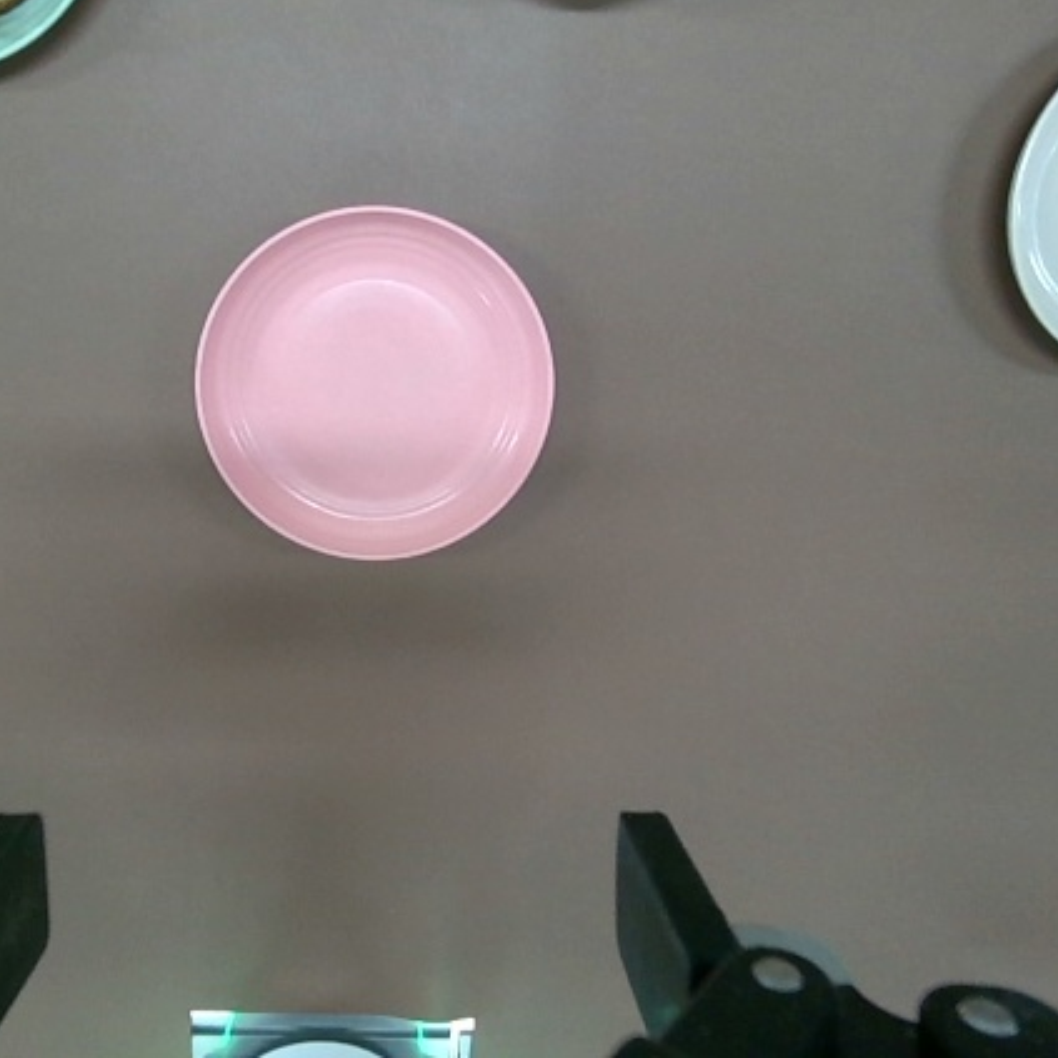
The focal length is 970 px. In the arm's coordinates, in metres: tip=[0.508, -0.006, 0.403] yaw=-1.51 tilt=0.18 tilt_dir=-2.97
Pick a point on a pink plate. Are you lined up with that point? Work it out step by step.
Pink plate: pixel (373, 388)
Where the gripper would land: (362, 387)
Error right in the image ≈ 0.006 m
Error up in the image ≈ 0.000 m
Image right, in the arm's axes = (cos(yaw), sin(yaw)) = (cos(-1.51), sin(-1.51)) = (0.061, -0.998)
Image up, in the arm's axes = (-sin(yaw), cos(yaw)) = (0.998, 0.061)
Move = error right · image right + error up · image up = 0.006 · (0.061, -0.998) + 0.000 · (0.998, 0.061) = (0.000, -0.006) m
New position = tip + move = (0.508, -0.006) + (0.000, -0.006) = (0.508, -0.012) m
Distance to move = √(0.000² + (-0.006)²) = 0.006 m
Lined up (within 0.02 m)? 0.006 < 0.02, so yes
